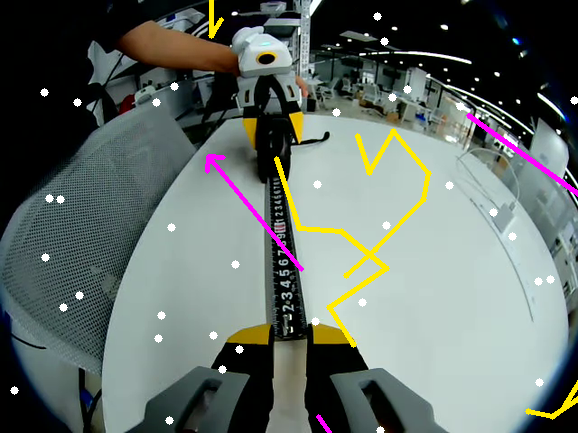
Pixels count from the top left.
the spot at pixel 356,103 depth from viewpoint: 138.8 inches
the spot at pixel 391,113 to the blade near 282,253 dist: 172.1 inches
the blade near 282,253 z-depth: 6.5 inches
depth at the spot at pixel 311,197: 9.4 inches
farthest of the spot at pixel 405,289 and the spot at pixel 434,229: The spot at pixel 434,229
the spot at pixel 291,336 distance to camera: 4.5 inches
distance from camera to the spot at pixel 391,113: 122.4 inches
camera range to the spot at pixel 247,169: 11.3 inches
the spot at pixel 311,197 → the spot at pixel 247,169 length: 4.7 inches
